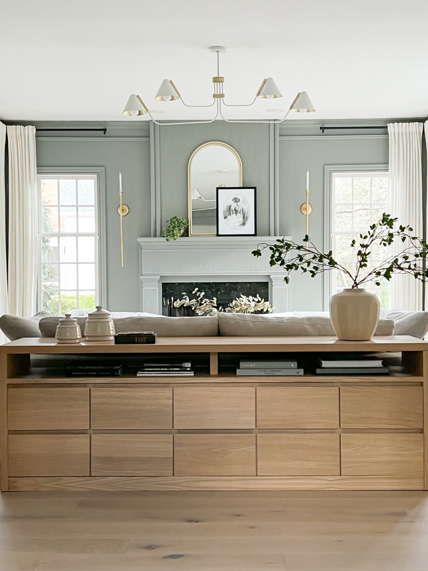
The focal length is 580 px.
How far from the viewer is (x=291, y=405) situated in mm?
2636

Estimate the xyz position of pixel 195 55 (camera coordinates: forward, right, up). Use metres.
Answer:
(4.52, -0.14, 1.77)

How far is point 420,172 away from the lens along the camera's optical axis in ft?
21.3

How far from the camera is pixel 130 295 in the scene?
6681 mm

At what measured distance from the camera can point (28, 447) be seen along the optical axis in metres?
2.66

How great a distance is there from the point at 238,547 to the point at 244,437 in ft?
2.02

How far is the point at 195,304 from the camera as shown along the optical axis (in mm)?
6441

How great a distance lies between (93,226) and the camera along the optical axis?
22.2 ft

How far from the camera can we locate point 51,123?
6557 millimetres

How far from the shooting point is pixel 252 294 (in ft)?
21.7

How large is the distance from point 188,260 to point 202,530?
14.6ft

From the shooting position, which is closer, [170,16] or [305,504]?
[305,504]

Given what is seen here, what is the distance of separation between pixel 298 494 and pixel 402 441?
53 cm

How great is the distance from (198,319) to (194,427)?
1.98ft

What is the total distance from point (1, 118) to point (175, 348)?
4834 millimetres

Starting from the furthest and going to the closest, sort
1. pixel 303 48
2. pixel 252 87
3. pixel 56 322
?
pixel 252 87 → pixel 303 48 → pixel 56 322

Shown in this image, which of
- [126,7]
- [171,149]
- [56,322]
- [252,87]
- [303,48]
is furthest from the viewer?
[171,149]

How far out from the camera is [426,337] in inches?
250

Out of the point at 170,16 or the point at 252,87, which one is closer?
the point at 170,16

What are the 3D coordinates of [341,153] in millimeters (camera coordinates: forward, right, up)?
(6669, 1447, 1501)

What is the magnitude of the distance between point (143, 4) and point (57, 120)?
3150 mm

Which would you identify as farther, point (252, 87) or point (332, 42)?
point (252, 87)

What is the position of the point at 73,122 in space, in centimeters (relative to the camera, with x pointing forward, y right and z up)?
(659, -158, 183)
